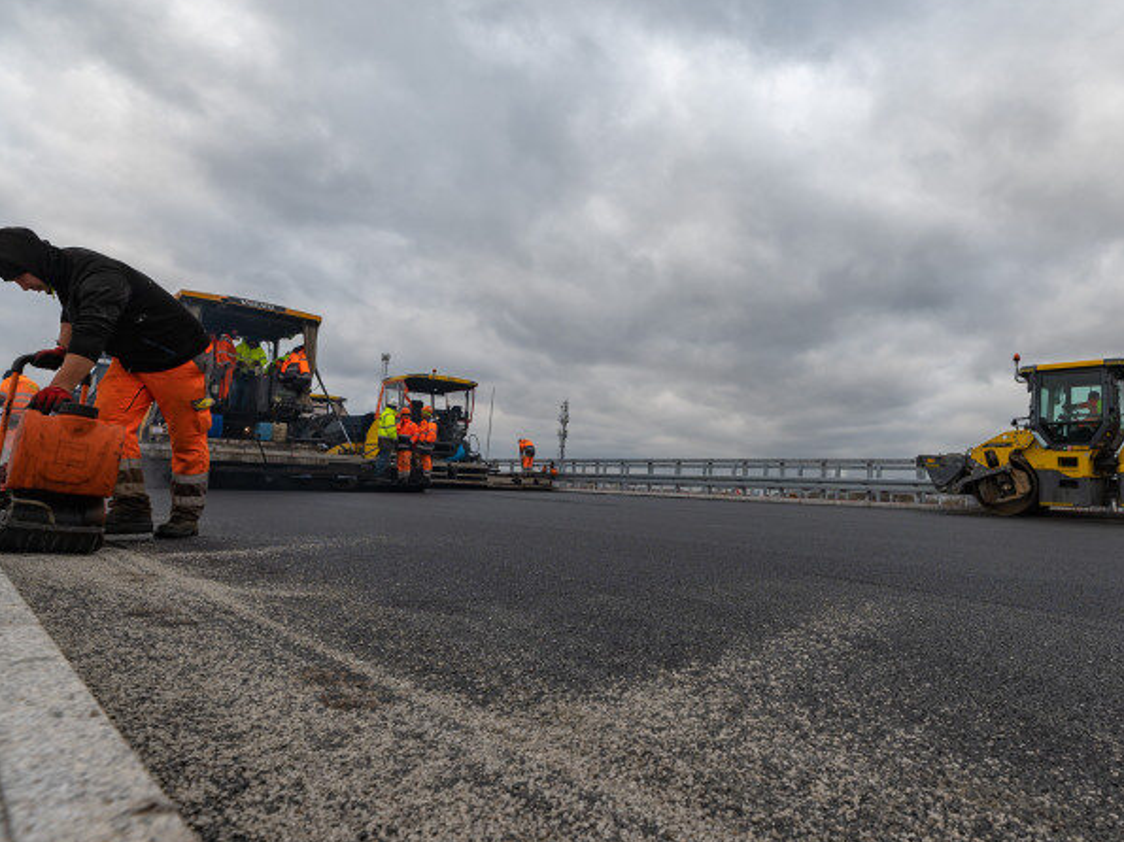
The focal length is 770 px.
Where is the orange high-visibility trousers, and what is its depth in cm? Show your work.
Position in the image: (172, 404)
Edges: (106, 372), (208, 446)
Apparent size = sqrt((208 - 106)^2 + (446 - 372)^2) = 126 px
Physical size: about 63.2 cm
Depth = focal length * physical size / apparent size = 770 * 63.2 / 126 = 386.2 cm
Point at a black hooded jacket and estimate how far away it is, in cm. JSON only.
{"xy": [102, 301], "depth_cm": 326.4}
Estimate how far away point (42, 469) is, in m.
3.031
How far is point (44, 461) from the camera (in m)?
3.029
